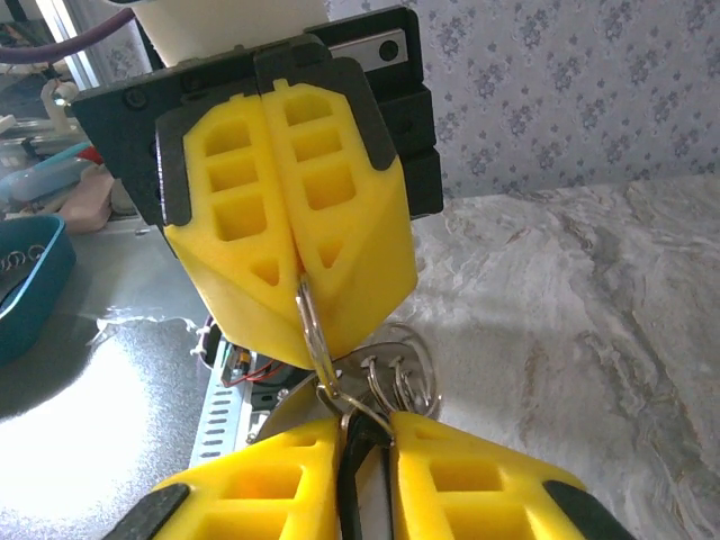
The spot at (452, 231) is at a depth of 63.3 centimetres.
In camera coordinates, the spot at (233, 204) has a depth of 9.0 centimetres.
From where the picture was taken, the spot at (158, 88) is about 11.9 centimetres away.
